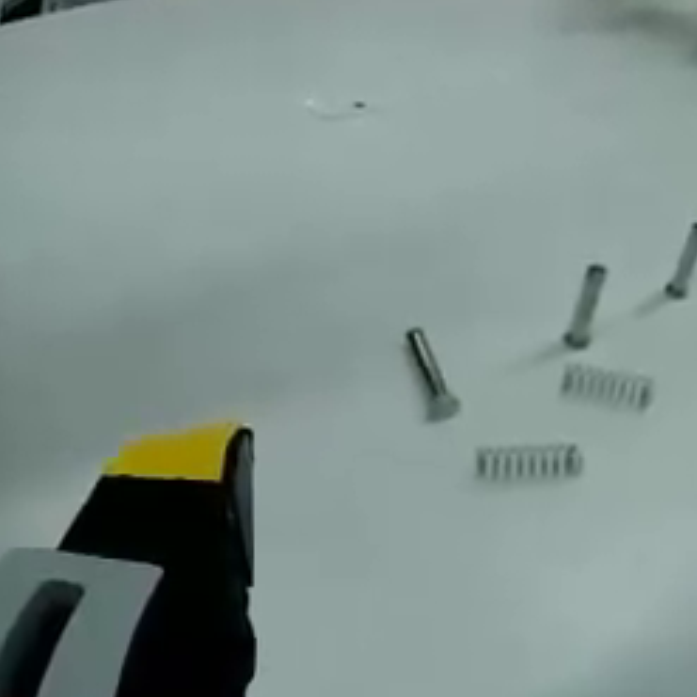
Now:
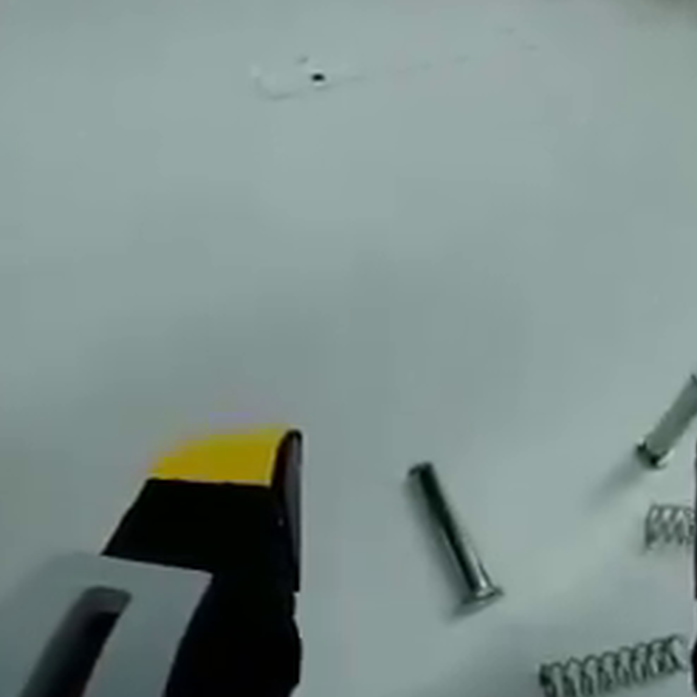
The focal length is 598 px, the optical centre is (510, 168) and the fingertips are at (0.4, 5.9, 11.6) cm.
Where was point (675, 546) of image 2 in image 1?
[587, 393]
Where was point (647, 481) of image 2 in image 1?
[571, 355]
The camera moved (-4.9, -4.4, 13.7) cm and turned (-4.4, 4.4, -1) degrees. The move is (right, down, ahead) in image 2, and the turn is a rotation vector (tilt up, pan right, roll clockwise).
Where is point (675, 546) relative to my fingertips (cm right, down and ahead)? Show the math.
Same point in image 1: (587, 393)
Lens distortion: too large to triangulate
Estimated depth ~ 19.6 cm
Right of the camera ~ 6.6 cm
Down from the camera ~ 15.0 cm
Offset = (right, down, depth) - fingertips = (6.6, 15.0, 19.6) - (0.4, 5.9, 11.6) = (6.2, 9.1, 8.0) cm
Between the fingers? no
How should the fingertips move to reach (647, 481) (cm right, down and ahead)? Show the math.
Same point in image 1: (571, 355)
Lens distortion: too large to triangulate
Estimated depth ~ 22.0 cm
Right of the camera ~ 5.7 cm
Down from the camera ~ 13.0 cm
Offset = (right, down, depth) - fingertips = (5.7, 13.0, 22.0) - (0.4, 5.9, 11.6) = (5.3, 7.1, 10.4) cm
Between the fingers? no
